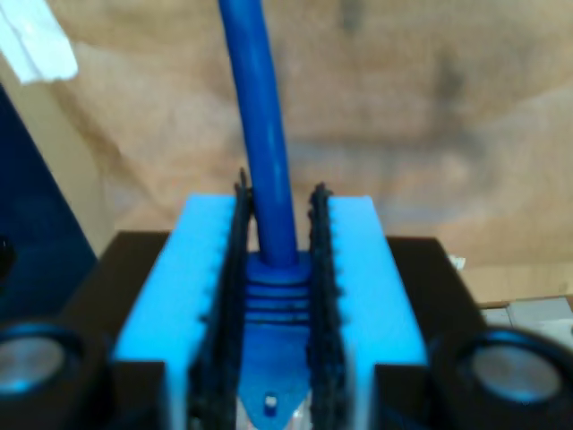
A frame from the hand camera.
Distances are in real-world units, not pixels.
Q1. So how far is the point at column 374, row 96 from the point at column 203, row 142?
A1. My estimate is 4.7 inches.

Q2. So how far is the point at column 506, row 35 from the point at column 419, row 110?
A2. My estimate is 2.6 inches.

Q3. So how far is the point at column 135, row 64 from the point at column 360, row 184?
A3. My estimate is 6.6 inches.

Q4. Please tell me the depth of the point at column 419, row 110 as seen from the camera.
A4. 13.7 inches from the camera.

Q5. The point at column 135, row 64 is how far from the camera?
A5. I'd say 13.4 inches.

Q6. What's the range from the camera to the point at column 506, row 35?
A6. The depth is 12.4 inches.

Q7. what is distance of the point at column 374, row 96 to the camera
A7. Close to 13.6 inches.

